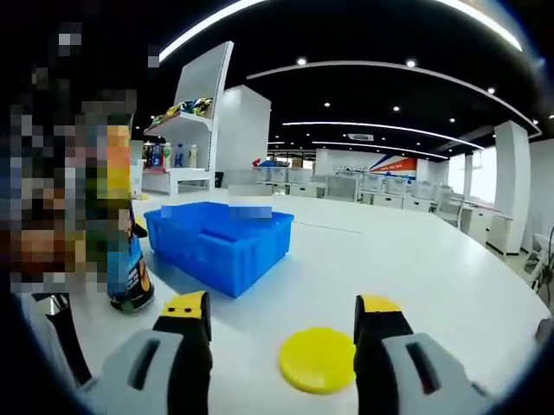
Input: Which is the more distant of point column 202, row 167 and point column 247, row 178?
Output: Point column 247, row 178 is deeper.
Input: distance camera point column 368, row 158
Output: Roughly 4.97 m.
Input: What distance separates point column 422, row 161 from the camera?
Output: Approximately 4.53 m.
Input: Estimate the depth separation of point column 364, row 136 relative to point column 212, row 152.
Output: Roughly 3.46 m.
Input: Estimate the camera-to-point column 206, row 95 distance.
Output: It's roughly 1.14 m from the lens.
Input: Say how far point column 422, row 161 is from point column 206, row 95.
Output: I get 6.09 m.
